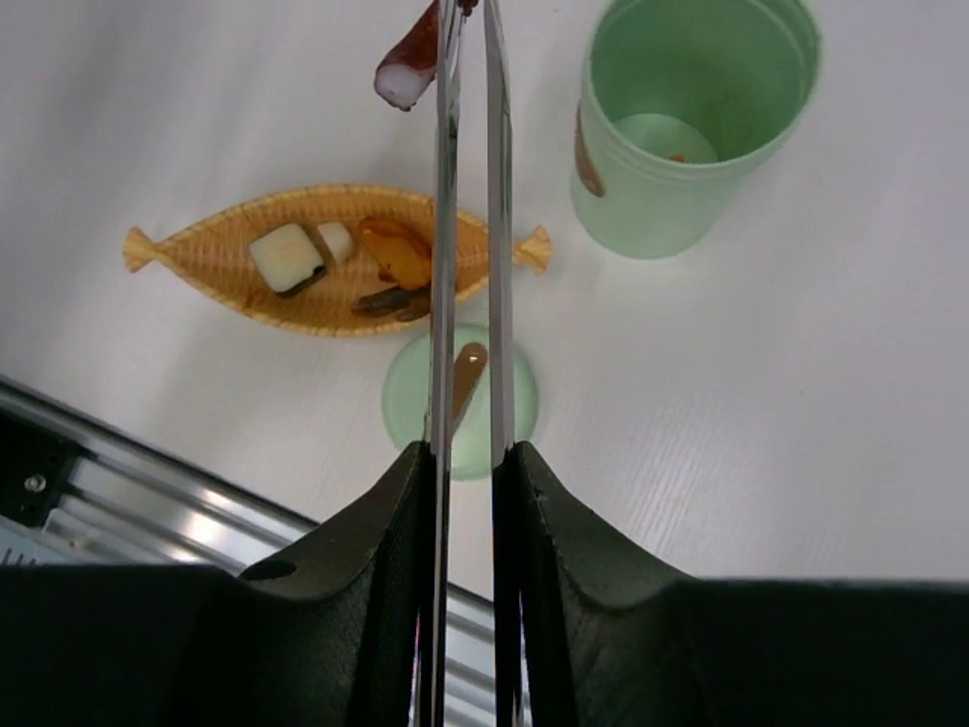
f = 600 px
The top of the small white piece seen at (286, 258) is 3.8cm above the table.
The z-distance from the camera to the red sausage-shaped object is 22.3cm.
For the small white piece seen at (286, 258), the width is 4.1cm.
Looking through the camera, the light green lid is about 40.6cm away.
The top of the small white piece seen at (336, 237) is 3.6cm above the table.
